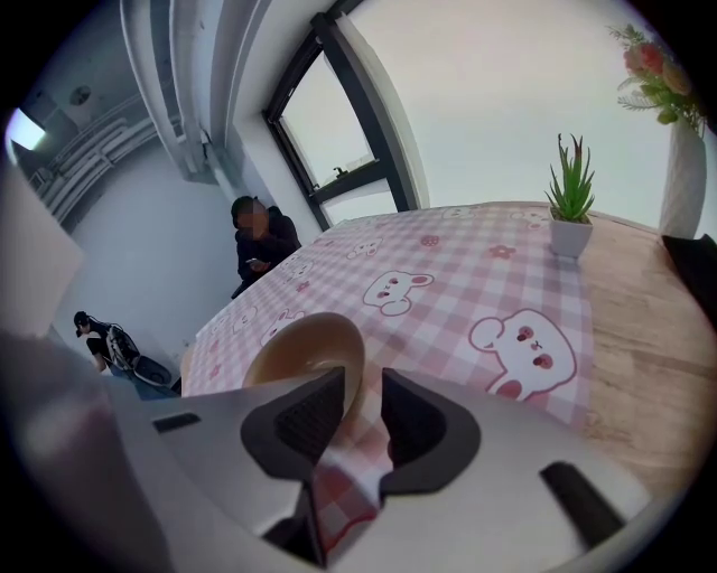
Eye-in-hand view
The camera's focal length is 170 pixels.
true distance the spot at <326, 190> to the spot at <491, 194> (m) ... 1.103
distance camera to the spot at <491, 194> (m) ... 0.555
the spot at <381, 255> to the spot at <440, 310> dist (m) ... 0.174
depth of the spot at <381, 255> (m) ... 0.311
